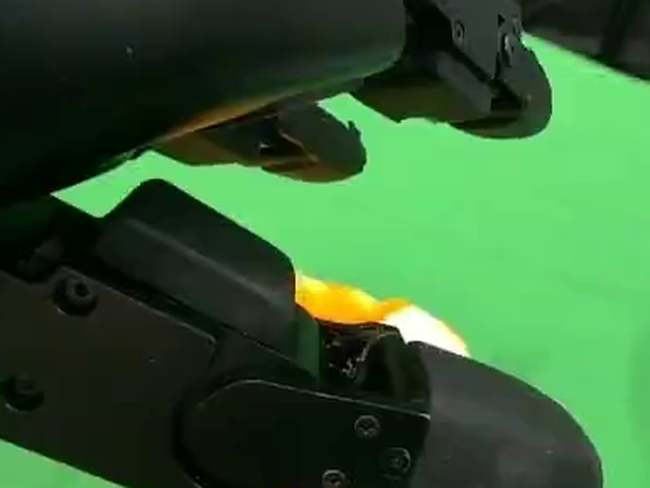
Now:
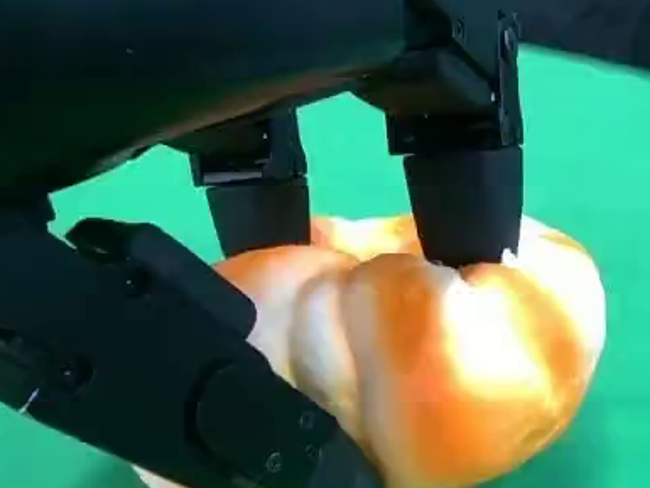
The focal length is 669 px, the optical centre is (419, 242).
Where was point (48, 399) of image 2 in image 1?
on the gripper
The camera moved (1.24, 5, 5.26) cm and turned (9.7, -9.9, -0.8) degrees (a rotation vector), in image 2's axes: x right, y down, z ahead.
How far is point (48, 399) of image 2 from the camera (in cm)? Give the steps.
In image 1: it moves with the camera, so can't triangulate
Depth by eye ≈ 7.6 cm
